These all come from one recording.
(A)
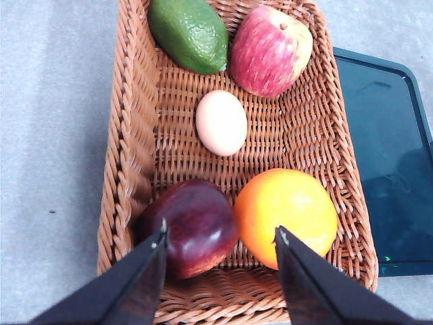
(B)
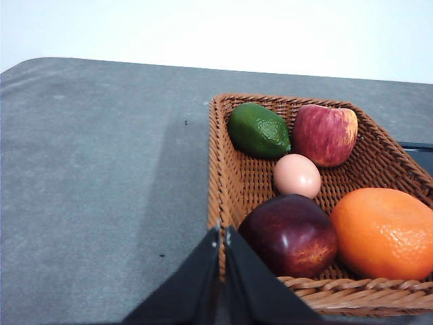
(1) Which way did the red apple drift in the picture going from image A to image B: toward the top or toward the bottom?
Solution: toward the bottom
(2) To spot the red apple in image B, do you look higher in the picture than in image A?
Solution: no
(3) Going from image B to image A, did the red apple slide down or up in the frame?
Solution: up
